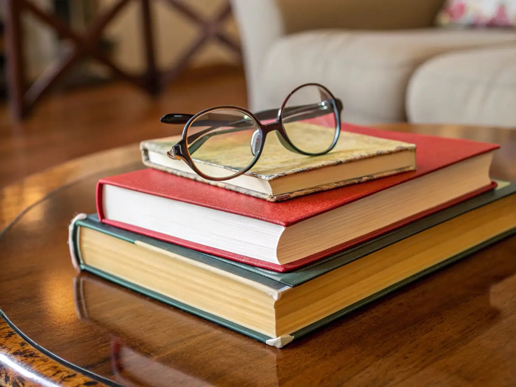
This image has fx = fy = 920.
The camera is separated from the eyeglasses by 0.61 metres.
